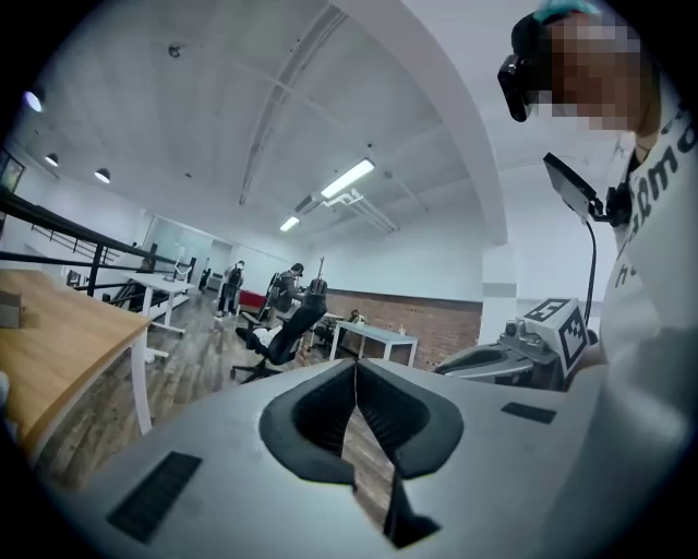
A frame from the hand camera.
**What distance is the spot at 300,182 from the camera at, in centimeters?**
337.7 cm

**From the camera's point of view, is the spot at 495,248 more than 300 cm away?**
Nope

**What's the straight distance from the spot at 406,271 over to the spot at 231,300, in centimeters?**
428.8 cm

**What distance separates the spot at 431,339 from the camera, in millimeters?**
2340 mm

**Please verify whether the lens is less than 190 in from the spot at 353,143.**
Yep

